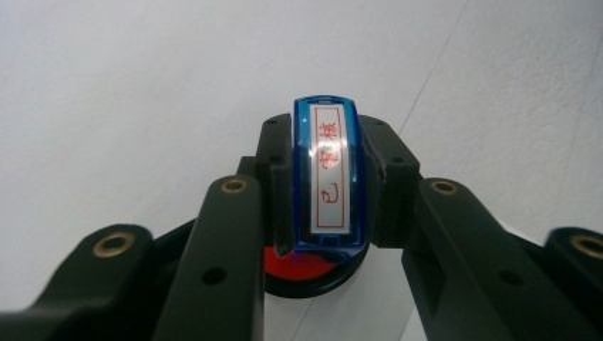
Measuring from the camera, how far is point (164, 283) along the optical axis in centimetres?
6.5

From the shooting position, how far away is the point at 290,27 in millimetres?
192

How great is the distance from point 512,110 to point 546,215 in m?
0.065

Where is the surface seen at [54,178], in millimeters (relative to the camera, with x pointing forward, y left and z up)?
(147, 118, -4)

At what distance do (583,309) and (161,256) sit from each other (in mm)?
85

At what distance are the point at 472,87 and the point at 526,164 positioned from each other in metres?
0.055

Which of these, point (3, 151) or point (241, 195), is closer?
point (241, 195)

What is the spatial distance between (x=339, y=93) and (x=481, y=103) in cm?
8.7

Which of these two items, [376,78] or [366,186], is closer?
[366,186]

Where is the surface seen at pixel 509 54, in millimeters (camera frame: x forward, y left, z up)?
(201, -137, 76)

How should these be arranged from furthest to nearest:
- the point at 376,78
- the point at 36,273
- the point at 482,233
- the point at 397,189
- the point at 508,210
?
the point at 376,78, the point at 508,210, the point at 36,273, the point at 397,189, the point at 482,233

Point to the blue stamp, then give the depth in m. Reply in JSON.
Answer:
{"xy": [326, 176], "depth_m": 0.095}

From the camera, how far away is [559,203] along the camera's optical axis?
0.543 feet

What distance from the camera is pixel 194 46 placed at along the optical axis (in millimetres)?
181

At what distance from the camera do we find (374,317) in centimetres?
13.7

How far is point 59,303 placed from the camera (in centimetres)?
4.7

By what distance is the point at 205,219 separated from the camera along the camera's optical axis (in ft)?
0.220

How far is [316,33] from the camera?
0.631ft
